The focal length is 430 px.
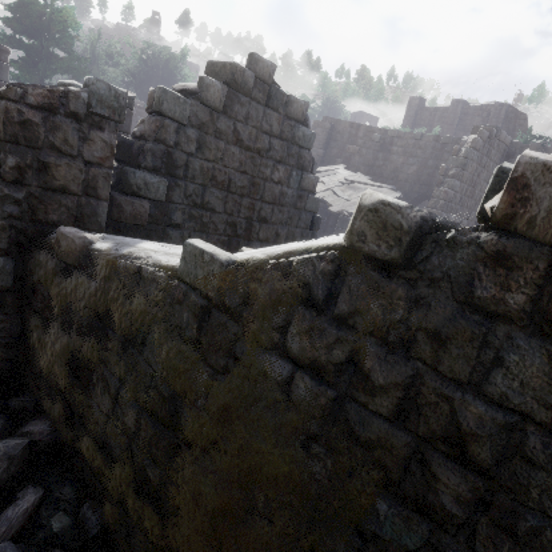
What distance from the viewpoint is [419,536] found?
2.38 metres

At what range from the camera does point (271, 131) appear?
8675 mm

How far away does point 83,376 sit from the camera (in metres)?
4.86

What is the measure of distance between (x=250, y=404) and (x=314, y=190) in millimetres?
7715

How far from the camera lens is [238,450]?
3285mm

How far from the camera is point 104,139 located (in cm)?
585

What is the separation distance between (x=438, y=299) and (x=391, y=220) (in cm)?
53

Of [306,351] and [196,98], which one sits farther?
[196,98]

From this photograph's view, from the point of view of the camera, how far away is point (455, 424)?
2.30 metres

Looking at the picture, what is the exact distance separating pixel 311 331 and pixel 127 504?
9.29 ft

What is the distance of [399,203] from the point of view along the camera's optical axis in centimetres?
255

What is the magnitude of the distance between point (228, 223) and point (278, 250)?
538 cm

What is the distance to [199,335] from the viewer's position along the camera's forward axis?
3.64 metres

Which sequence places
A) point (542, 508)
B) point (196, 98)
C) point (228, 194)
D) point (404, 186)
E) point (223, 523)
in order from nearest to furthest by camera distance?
point (542, 508)
point (223, 523)
point (196, 98)
point (228, 194)
point (404, 186)

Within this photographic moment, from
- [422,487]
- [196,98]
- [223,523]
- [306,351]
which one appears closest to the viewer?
[422,487]

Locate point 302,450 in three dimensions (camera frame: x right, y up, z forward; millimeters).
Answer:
(187, -1242, 2898)

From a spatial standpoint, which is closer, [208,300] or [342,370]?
[342,370]

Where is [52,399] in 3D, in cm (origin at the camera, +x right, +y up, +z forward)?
(-284, -159, 531)

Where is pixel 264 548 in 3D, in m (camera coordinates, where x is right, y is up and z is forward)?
(-0.09, -2.11, 3.06)

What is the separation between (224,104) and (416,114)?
44306 mm

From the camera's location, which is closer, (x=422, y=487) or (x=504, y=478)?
(x=504, y=478)

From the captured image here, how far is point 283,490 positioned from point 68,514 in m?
3.08

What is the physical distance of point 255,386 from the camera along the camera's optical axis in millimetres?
3202
